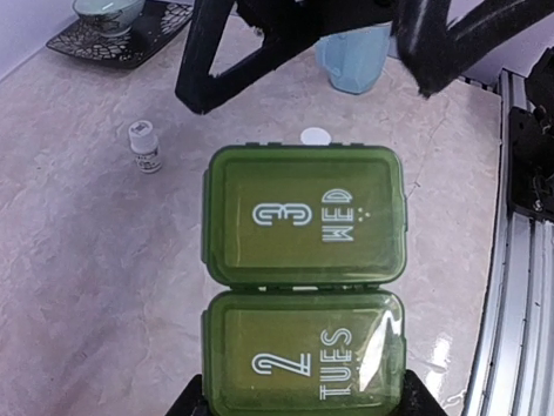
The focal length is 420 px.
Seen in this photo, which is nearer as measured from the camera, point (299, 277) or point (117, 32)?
point (299, 277)

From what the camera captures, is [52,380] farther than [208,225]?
Yes

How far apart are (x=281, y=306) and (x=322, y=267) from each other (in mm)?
11

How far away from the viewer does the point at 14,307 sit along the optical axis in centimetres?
32.3

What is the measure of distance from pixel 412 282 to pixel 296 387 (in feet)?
1.010

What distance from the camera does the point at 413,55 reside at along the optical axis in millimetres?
77

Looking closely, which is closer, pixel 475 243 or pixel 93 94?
pixel 475 243

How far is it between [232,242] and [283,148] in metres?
0.021

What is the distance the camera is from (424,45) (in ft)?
0.251

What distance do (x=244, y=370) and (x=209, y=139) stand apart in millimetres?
405

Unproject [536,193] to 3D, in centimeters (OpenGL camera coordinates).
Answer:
(29.8, 1.4, -41.3)

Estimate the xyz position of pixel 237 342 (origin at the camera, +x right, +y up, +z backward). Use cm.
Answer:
(-0.8, -2.6, -7.8)

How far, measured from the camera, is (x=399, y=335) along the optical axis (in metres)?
0.079

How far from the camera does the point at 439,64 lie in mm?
81

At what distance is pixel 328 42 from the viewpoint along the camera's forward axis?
18.39 inches

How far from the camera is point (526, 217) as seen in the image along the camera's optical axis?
404 mm

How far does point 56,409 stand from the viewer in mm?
274
